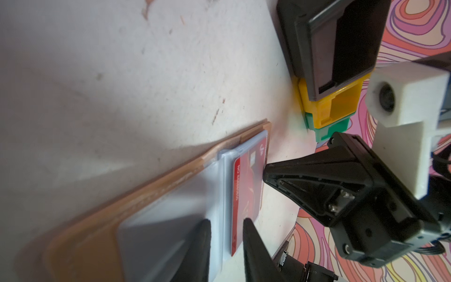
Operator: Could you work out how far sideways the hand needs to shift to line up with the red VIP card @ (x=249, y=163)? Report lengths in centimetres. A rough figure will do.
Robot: 2 cm right, more or less.
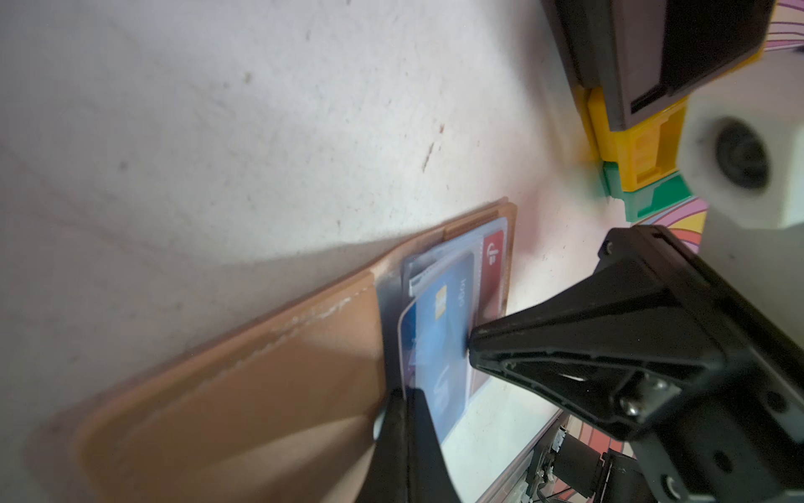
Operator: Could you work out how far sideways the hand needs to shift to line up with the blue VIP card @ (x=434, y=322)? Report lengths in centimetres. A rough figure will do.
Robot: 1 cm right, more or less.
